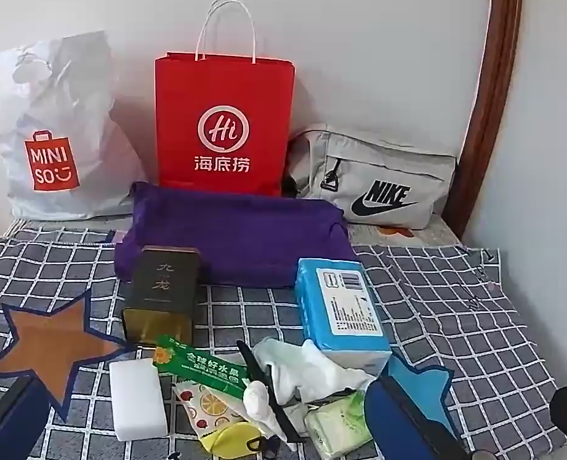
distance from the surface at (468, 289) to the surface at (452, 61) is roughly 50.7 centimetres
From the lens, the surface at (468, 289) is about 62.4 centimetres away.
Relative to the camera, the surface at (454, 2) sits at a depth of 67.8 centimetres.
